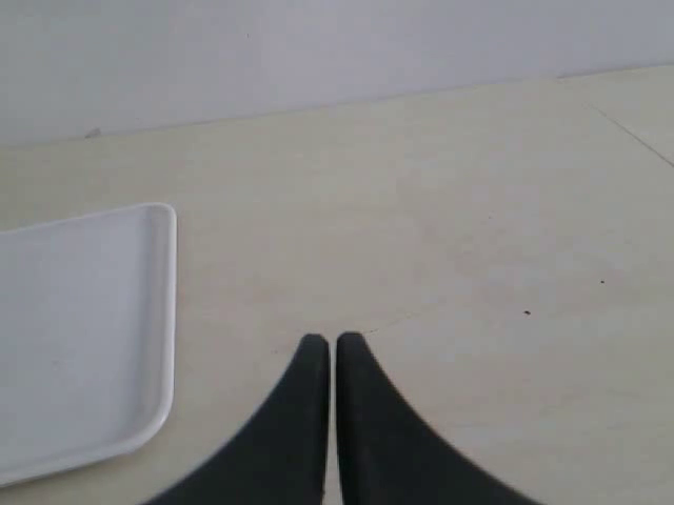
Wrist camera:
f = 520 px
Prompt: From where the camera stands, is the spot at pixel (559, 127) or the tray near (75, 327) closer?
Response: The tray near (75, 327)

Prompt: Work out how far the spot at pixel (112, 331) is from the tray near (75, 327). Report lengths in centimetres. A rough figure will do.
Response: 3cm

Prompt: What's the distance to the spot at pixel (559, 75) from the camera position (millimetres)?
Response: 658mm

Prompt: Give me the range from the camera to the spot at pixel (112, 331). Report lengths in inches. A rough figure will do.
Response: 14in

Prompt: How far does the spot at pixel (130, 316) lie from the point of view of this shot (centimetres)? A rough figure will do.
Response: 37cm

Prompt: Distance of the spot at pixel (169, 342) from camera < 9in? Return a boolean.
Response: False

